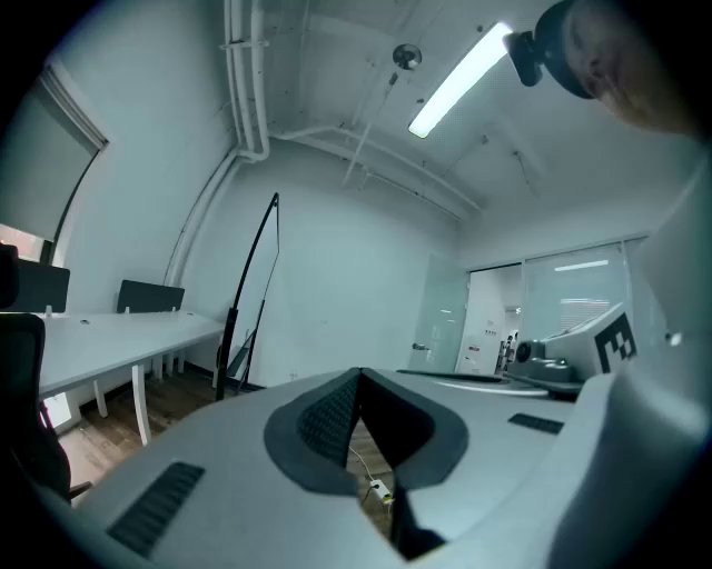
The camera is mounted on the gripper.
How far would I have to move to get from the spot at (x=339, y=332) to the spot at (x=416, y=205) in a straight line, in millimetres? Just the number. 2391
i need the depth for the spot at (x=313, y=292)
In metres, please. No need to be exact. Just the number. 2.00
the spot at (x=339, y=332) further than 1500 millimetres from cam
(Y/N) Y.
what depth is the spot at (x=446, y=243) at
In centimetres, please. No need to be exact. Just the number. 272
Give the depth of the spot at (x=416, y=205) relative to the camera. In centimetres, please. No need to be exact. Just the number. 261
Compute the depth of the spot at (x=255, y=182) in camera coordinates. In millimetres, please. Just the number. 1826
